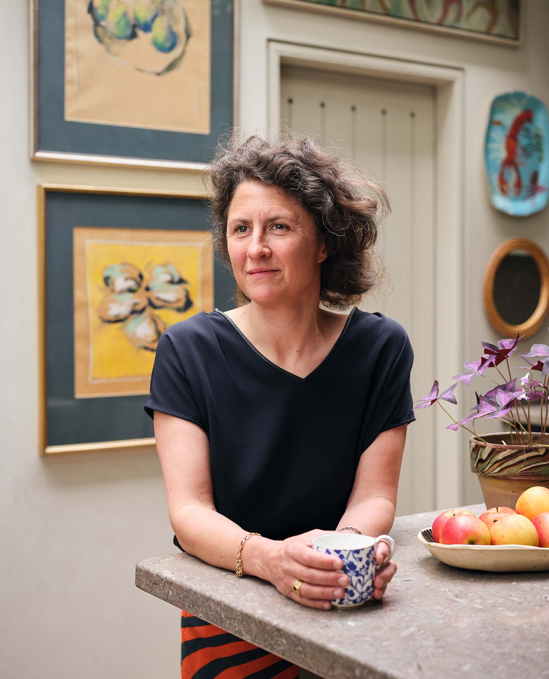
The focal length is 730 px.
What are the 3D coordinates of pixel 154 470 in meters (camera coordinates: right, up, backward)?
(-0.42, -0.45, -2.52)

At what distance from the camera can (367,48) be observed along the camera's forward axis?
2865 mm

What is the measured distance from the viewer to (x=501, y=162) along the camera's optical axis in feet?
10.3

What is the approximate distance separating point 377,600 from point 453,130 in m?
2.53

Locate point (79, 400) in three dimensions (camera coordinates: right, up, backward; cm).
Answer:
(-63, -20, -238)

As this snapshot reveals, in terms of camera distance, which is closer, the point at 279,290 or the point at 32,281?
the point at 279,290

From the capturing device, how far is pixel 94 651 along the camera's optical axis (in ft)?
7.93

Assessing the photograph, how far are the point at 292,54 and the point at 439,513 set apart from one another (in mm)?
1843

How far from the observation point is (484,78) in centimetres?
314

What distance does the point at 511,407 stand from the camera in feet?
4.11

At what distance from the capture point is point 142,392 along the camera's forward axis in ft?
8.13

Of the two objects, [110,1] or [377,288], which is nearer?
[377,288]

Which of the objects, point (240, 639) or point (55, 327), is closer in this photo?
point (240, 639)

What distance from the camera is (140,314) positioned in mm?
2459

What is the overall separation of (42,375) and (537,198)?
2232 millimetres

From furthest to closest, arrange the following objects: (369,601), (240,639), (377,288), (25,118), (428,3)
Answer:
(428,3) → (25,118) → (377,288) → (240,639) → (369,601)

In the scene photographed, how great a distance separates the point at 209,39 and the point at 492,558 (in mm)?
2056

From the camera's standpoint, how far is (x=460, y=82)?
10.1ft

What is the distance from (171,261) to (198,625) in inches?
54.3

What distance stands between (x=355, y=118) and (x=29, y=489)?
75.6 inches

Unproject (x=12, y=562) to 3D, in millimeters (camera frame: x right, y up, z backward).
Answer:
(-826, -700, -2295)

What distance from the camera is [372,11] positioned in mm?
2840

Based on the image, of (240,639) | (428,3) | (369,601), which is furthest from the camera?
(428,3)
